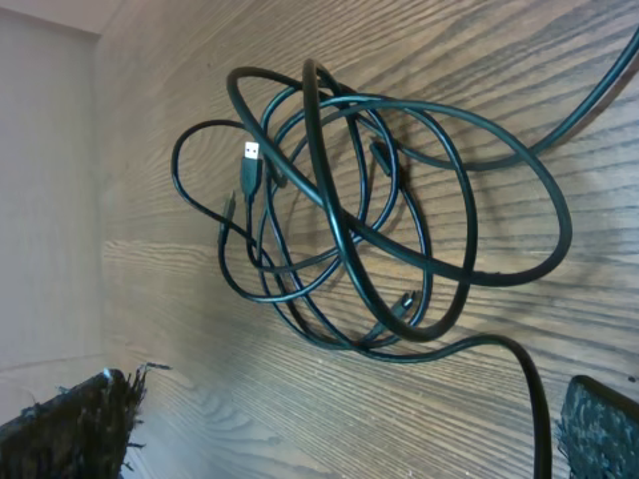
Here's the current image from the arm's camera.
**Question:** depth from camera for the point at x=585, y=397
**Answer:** 0.084 metres.

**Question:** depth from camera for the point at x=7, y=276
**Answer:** 0.789 metres.

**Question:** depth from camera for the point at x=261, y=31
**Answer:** 0.368 metres.

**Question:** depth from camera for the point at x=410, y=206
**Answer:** 0.238 metres.

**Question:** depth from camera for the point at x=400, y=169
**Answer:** 0.241 metres.

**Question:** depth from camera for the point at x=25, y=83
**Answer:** 0.798 metres.

